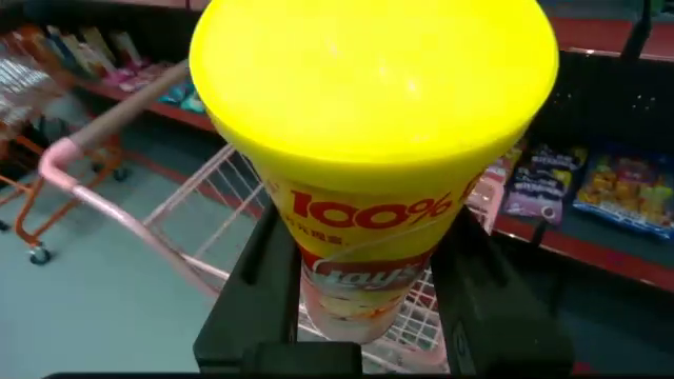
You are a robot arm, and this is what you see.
Quick sanity check: the point at (537, 227) more than 60 inches out from the camera? True or false?
false
Quick sanity check: the point at (547, 186) more than 19 inches out from the camera? True or false?
true
Quick sanity check: the point at (223, 252) more than 20 inches out from the camera? True or false?
true
Quick sanity check: the point at (609, 236) more than 20 inches out from the camera? True or false?
true
Quick sanity check: the point at (195, 113) more than 34 inches out from the camera? True or false?
true
Quick sanity check: the point at (637, 268) more than 10 inches out from the camera? True or false?
true
